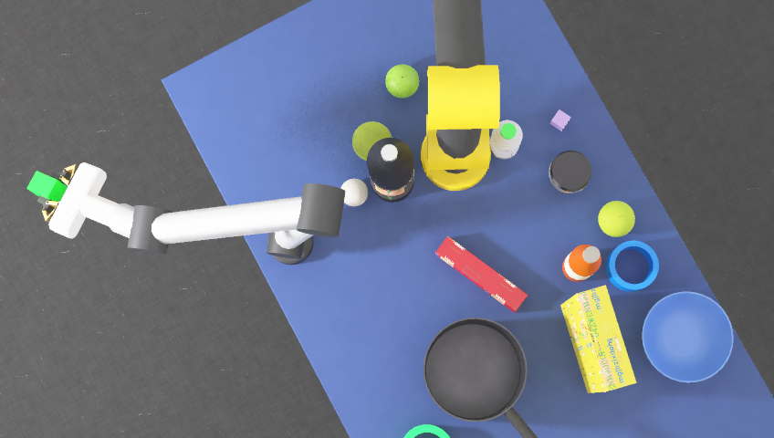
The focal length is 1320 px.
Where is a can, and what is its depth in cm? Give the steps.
Location: (570, 172)
Edges: (549, 172), (591, 172)
Size in pixels = 591 - 549 = 42 px
Real size: about 8.7 cm
Distance from the camera = focal length * real size / size in pixels = 1320 * 8.7 / 42 = 273.4 cm
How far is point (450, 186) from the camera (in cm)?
268.1
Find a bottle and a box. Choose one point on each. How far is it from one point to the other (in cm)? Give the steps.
Bottle: at (506, 140), depth: about 260.4 cm
Box: at (481, 274), depth: about 265.2 cm
Gap across the image: about 27.0 cm
Depth gap = 265.2 - 260.4 = 4.8 cm
Total distance = sqrt(gap across the image^2 + depth gap^2) = sqrt(27.0^2 + 4.8^2) = 27.4 cm
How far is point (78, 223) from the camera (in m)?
2.368
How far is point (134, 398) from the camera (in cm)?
344.5
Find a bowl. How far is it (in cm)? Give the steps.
Location: (687, 337)
Edges: (655, 305), (719, 369)
Size in pixels = sqrt((719 - 655)^2 + (369 - 305)^2) = 91 px
Real size: about 17.5 cm
Distance from the camera = focal length * real size / size in pixels = 1320 * 17.5 / 91 = 253.8 cm
